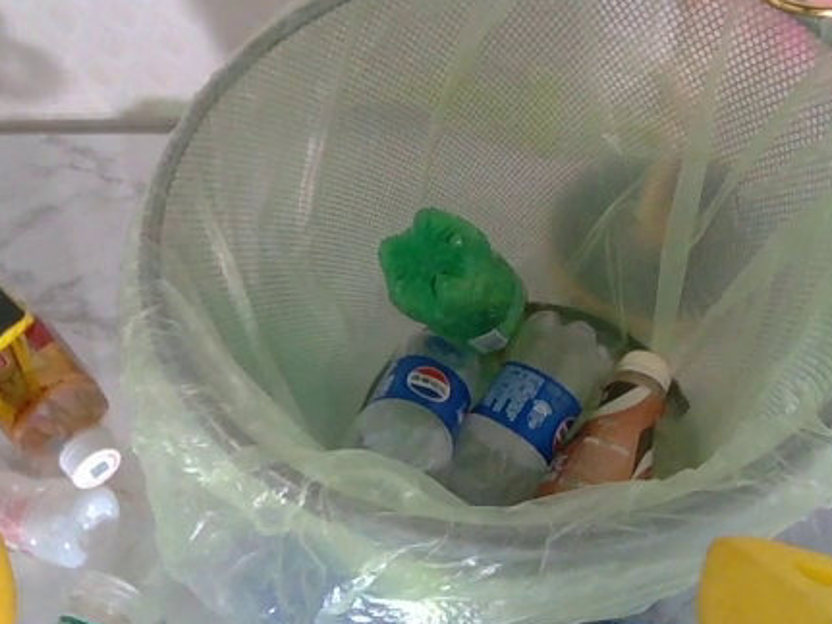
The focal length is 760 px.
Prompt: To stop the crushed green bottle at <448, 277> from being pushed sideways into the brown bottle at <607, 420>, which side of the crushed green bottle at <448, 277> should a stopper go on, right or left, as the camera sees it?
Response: Right.

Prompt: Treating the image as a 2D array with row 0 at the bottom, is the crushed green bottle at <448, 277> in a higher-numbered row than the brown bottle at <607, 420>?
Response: Yes.

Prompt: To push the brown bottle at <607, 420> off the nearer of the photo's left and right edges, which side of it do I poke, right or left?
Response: Left.

